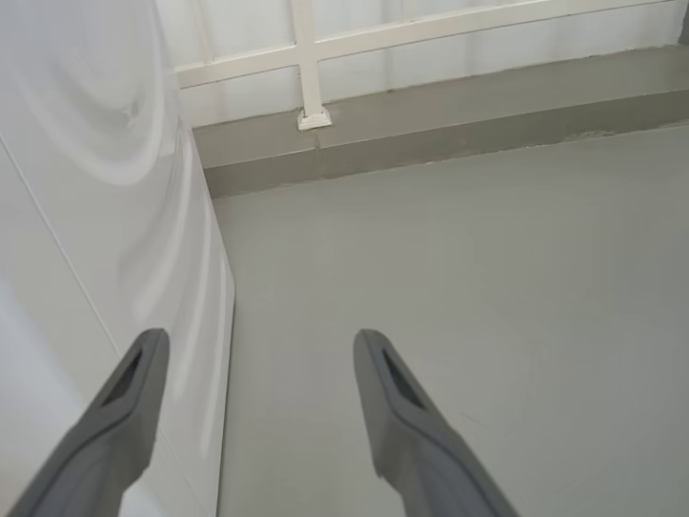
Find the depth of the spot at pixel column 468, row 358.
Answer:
61.2 centimetres.
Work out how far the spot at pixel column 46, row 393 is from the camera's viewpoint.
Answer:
22.7 centimetres.
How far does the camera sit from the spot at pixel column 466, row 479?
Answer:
7.0 centimetres.
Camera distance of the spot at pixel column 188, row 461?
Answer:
39.8 centimetres.
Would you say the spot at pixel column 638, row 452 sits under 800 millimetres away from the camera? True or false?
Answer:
True.
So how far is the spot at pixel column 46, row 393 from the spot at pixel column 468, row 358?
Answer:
49.6 centimetres.
